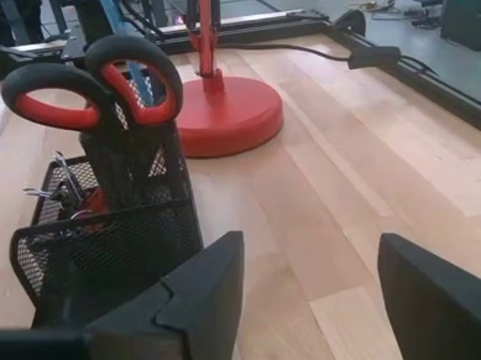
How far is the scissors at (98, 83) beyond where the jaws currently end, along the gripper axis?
roughly 0.088 m
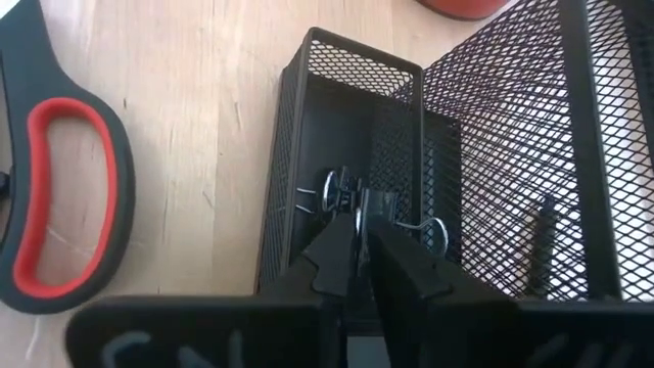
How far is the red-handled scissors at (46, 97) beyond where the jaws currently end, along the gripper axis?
roughly 0.014 m
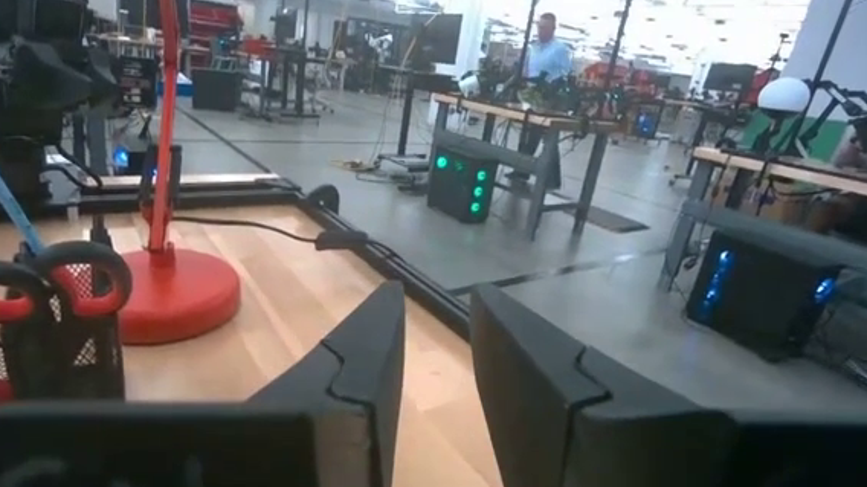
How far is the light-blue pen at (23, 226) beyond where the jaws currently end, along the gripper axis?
roughly 0.187 m
